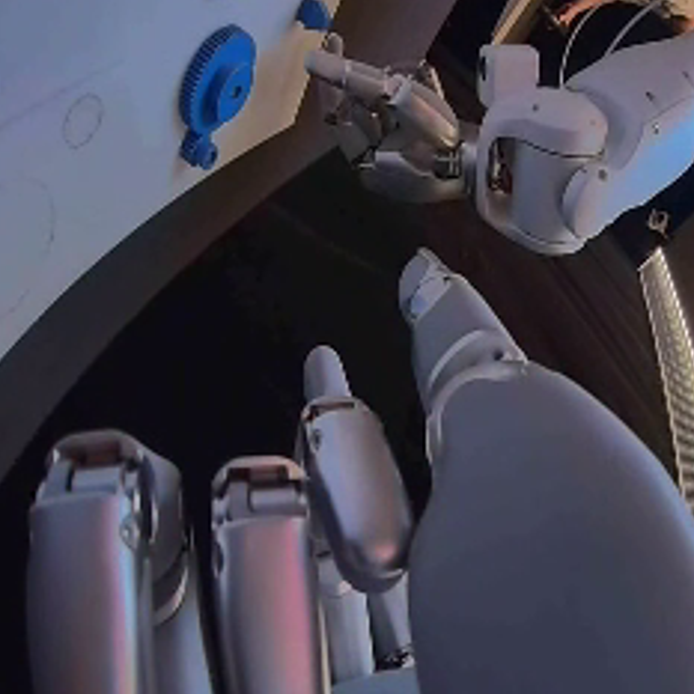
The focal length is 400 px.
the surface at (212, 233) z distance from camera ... 42.7 cm
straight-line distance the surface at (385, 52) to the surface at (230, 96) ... 36.2 cm
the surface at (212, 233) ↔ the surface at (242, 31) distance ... 21.1 cm
